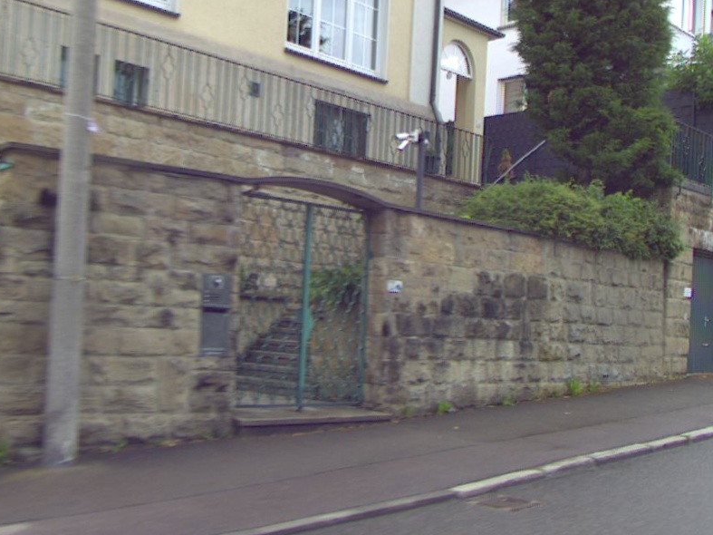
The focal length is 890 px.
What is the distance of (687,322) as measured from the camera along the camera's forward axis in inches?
678

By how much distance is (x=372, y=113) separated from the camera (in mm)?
17573

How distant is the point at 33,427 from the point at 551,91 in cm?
1091

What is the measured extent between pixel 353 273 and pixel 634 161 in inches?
274

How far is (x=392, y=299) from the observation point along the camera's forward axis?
34.7 ft

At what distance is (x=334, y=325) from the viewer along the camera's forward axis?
1101 centimetres

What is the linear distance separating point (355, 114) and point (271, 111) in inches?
59.0

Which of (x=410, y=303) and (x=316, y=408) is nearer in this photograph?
(x=316, y=408)

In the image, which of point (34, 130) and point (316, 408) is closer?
point (316, 408)

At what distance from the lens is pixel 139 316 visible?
8108 millimetres

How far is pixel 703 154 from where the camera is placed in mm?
17542

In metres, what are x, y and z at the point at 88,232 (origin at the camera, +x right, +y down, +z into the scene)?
(-2.42, -0.31, 7.81)

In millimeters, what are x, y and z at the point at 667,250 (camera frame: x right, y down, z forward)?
(5138, -264, 15958)

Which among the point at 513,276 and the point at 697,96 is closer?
the point at 513,276

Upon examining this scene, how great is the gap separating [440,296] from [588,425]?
7.39ft

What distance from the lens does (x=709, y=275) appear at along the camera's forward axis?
18011mm

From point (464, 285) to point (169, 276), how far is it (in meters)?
4.57

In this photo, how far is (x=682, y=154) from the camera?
1683 centimetres

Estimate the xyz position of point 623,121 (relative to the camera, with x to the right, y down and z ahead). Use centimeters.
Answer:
(427, -228, 1541)

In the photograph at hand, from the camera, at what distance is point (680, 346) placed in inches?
650

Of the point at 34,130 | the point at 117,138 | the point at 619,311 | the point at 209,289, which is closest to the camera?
the point at 209,289

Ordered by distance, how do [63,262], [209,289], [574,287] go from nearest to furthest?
[63,262], [209,289], [574,287]

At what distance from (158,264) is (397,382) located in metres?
3.50
